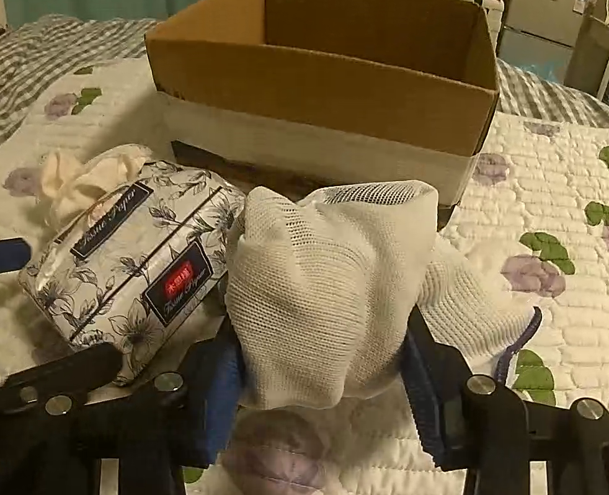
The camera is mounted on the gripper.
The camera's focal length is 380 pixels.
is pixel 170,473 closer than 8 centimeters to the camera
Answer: yes
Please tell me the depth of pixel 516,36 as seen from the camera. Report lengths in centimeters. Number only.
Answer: 135.2
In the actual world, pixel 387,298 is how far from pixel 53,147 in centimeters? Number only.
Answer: 33.7
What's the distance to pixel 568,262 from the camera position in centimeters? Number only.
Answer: 23.1
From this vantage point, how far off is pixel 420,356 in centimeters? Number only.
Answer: 8.7
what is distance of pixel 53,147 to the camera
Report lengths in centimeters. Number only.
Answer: 29.2
